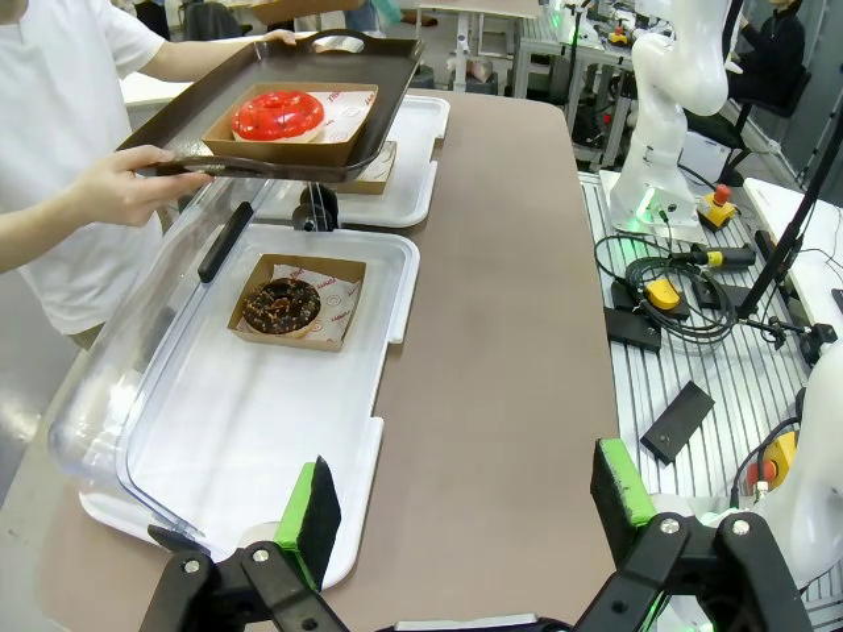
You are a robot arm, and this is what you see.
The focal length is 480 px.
Teleop here, how wide is the chocolate donut at pixel column 285, row 306 so I can set the jaws?

91 mm

